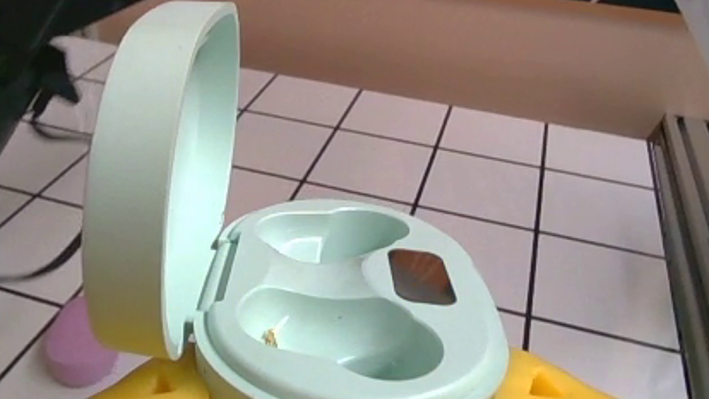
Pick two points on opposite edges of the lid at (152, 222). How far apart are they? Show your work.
Physical size ≈ 4.5 cm
Opposite edges: (137, 353), (179, 2)
Apparent size = √((179 − 137)² + (353 − 2)²) = 354 px
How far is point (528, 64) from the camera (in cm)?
74.7
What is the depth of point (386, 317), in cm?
8.8
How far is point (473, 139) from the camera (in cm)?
66.5
